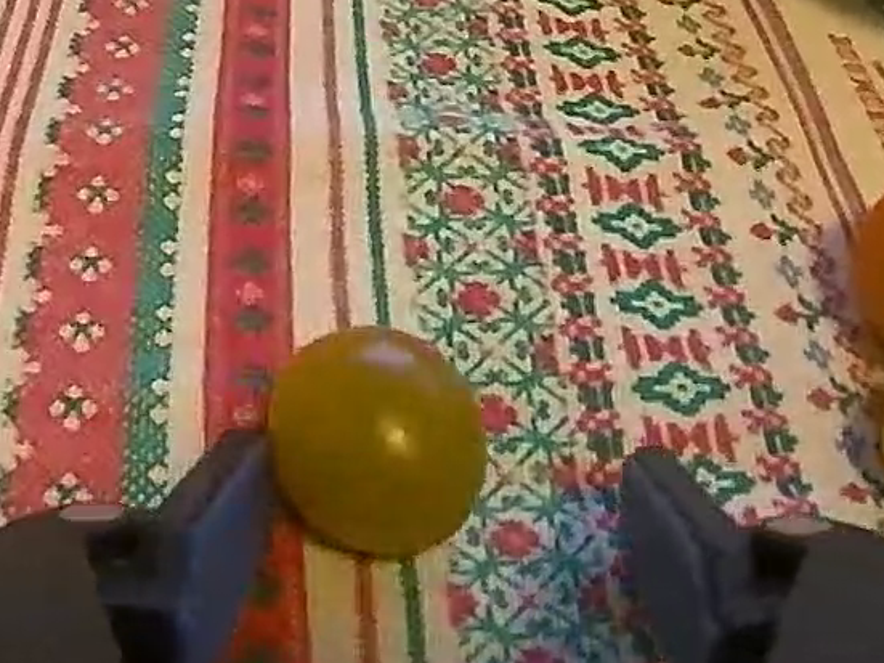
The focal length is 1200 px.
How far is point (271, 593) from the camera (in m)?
0.143
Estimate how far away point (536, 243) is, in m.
0.195
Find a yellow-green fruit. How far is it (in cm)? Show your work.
Pixel: (377, 437)
Endpoints: (354, 328), (401, 563)
Size in the image = √((401 - 354)² + (563 - 328)²) = 240 px
True size ≈ 3.0 cm
Depth = focal length × true size / size in the image = 1200 × 3.0 / 240 = 15.0 cm
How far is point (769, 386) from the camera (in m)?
0.180
